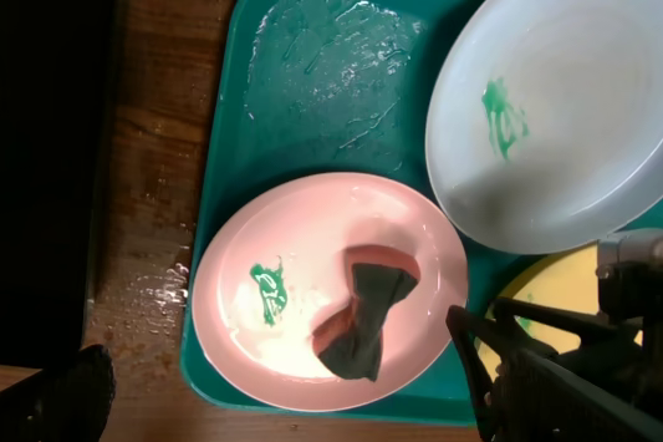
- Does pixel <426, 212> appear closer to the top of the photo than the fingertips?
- Yep.
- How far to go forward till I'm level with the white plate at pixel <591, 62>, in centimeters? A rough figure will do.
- Close to 20 centimeters.
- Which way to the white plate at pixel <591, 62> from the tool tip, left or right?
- Hmm, right.
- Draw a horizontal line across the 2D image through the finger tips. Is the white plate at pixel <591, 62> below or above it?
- In the 2D image, the white plate at pixel <591, 62> is above the finger tips.
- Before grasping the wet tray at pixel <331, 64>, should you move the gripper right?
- Yep
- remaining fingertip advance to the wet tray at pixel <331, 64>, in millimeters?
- 181 millimeters along the approach axis.
